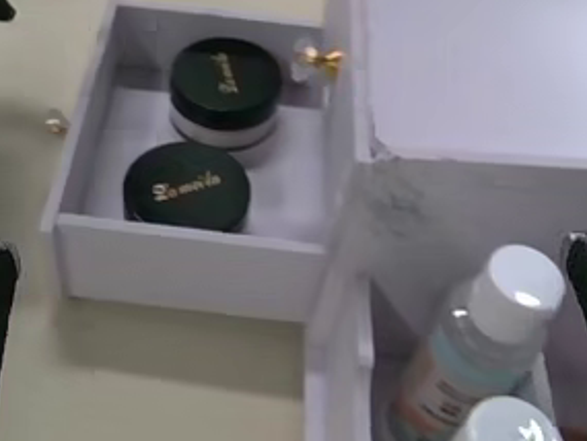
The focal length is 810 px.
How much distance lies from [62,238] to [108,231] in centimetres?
1.9

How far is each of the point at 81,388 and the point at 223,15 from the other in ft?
0.603

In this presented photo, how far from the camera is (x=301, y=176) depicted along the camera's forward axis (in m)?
0.374

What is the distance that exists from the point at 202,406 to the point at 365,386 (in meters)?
0.079

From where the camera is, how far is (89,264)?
1.015 ft

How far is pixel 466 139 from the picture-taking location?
0.846 ft

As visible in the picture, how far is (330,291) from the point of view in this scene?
0.300 m

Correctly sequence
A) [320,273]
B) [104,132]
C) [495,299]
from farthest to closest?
[104,132] > [320,273] > [495,299]

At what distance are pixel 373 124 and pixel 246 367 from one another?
123 mm

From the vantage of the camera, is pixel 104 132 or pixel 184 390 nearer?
pixel 184 390

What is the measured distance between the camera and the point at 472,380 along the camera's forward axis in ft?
0.818

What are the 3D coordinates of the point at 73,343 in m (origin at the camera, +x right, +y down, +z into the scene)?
(-0.089, 0.049, 0.319)

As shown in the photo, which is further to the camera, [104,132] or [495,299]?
[104,132]

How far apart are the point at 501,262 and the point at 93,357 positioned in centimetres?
16.5

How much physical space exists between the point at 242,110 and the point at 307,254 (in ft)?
0.298

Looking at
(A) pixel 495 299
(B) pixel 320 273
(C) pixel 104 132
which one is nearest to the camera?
(A) pixel 495 299

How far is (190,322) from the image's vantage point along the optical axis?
33.6 centimetres

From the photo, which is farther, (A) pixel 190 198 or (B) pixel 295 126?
(B) pixel 295 126

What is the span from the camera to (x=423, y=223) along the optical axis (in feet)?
0.879

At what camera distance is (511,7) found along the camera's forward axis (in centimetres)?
31.4

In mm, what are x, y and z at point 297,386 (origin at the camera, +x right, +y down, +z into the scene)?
(1, 66, 327)

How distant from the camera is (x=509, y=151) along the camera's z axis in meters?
0.257

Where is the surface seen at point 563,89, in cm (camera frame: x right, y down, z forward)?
(9.2, -4.5, 28.4)
